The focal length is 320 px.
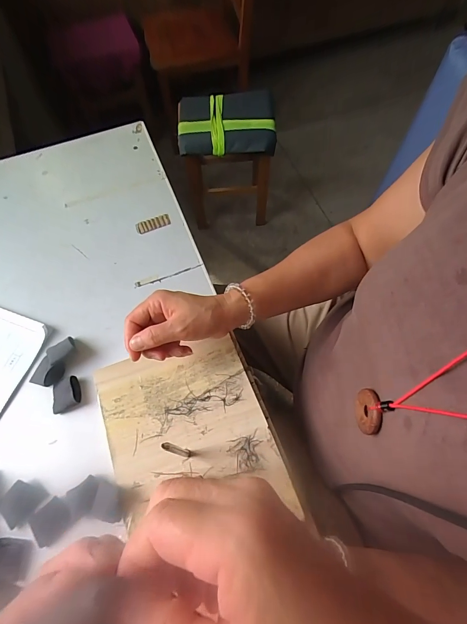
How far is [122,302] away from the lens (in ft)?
1.57

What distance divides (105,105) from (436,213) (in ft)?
5.07

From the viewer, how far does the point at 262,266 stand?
138.2 centimetres

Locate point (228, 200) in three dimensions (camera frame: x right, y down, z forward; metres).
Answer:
(-0.019, -0.470, 1.334)

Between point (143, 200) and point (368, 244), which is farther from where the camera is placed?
point (143, 200)

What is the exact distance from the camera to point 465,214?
0.701 feet

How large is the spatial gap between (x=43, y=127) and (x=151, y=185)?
1.21m

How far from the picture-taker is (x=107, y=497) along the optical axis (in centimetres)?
35.9

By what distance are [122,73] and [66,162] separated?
0.86 metres

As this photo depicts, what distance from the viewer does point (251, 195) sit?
4.268 feet

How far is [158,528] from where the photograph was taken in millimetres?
121

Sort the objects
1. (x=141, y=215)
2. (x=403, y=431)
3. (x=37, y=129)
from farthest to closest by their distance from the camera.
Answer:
(x=37, y=129) → (x=141, y=215) → (x=403, y=431)

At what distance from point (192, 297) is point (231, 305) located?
0.04 meters

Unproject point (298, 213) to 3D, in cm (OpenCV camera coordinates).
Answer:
(29.4, -44.5, 142.2)

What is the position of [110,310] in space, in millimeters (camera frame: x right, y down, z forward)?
(-185, -2, 473)

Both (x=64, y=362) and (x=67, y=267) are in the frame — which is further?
(x=67, y=267)

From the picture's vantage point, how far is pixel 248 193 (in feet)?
4.26

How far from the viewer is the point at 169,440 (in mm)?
379

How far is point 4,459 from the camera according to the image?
0.39m

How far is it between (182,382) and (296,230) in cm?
113.4

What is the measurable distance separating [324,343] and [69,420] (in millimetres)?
349

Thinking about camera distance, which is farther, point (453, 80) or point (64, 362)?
point (453, 80)

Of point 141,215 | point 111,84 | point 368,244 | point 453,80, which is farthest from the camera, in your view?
point 111,84
